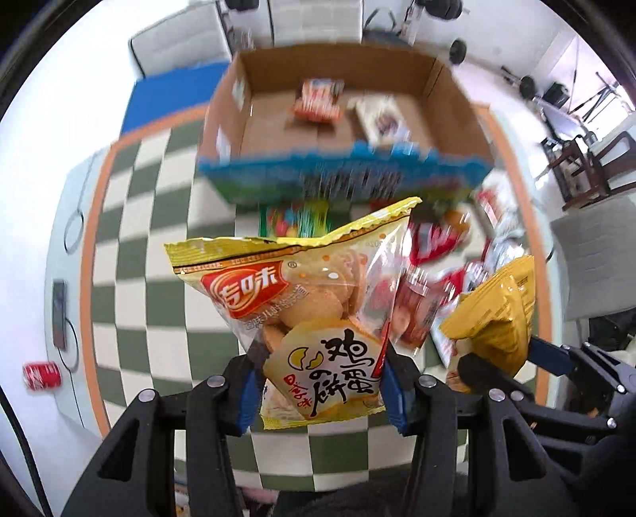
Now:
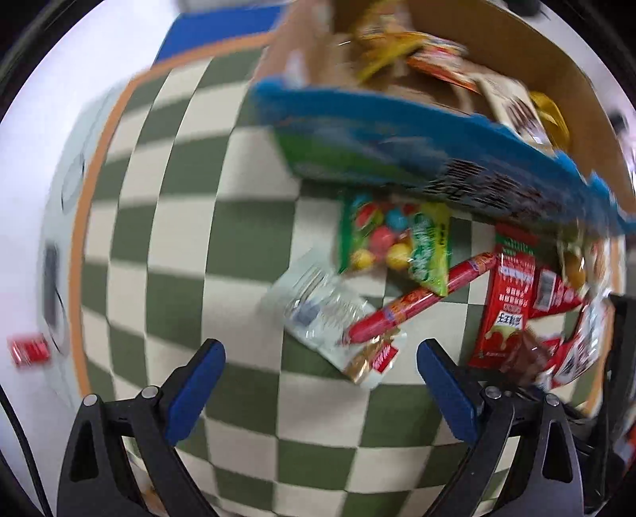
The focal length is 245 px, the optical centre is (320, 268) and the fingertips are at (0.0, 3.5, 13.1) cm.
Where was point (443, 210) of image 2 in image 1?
[322, 204]
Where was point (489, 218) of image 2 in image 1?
[362, 201]
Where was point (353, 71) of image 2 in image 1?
[263, 126]
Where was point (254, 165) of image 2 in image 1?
[208, 202]
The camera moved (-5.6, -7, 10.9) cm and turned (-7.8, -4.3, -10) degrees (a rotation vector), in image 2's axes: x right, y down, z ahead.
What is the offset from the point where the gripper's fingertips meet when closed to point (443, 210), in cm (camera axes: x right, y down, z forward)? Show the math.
Same point in image 1: (322, 204)
Lens distortion: too large to triangulate
Estimated depth ≈ 18.1 cm
Right of the camera ≈ 10.3 cm
Down from the camera ≈ -4.8 cm
From the fingertips = (right, down, depth) − fingertips = (10.3, -4.8, 18.1) − (0.0, 3.5, 13.1) = (10.3, -8.3, 5.0) cm
Between the fingers? no
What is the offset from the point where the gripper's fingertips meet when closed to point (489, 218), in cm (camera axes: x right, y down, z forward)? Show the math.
Same point in image 1: (362, 201)
Lens distortion: too large to triangulate
Estimated depth ≈ 18.4 cm
Right of the camera ≈ 15.6 cm
Down from the camera ≈ -4.6 cm
From the fingertips = (right, down, depth) − fingertips = (15.6, -4.6, 18.4) − (0.0, 3.5, 13.1) = (15.6, -8.1, 5.3) cm
Between the fingers? no
